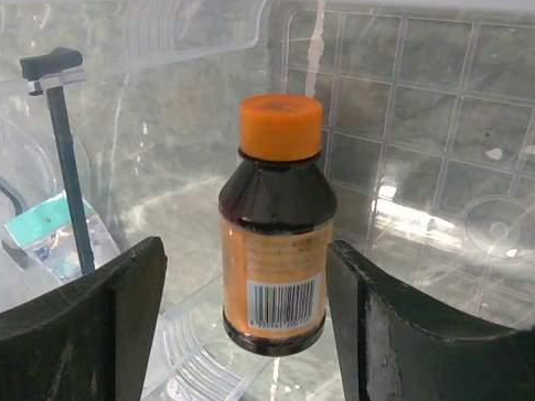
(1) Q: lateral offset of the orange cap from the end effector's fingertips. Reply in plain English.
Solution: Taken left-right from the claw, the orange cap is located 10 mm to the right.
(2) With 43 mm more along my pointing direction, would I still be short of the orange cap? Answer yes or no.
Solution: no
